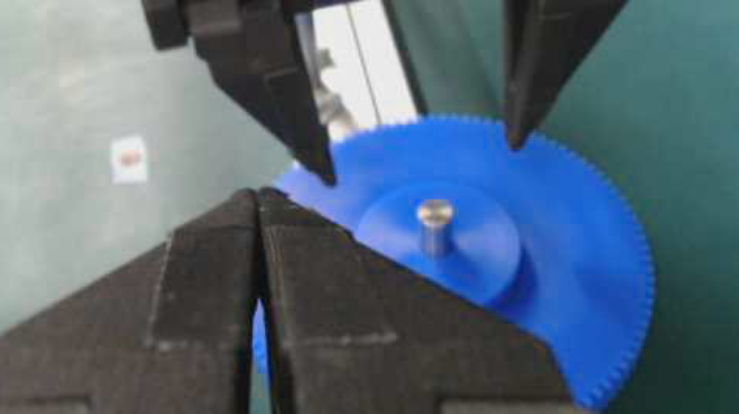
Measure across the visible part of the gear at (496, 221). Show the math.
True size ≈ 12.1 cm
Edge pixels: (370, 131), (647, 328)
Size in pixels = √((647 − 370)² + (328 − 131)²) = 340 px
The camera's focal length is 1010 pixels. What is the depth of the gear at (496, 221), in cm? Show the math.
Distance = focal length × true size / size in pixels = 1010 × 12.1 / 340 = 35.9 cm
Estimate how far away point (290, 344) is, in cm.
9.9
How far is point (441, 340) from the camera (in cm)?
9.6
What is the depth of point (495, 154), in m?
0.364
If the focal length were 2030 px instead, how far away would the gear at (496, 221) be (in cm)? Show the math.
Distance = focal length × true size / size in pixels = 2030 × 12.1 / 340 = 72.2 cm
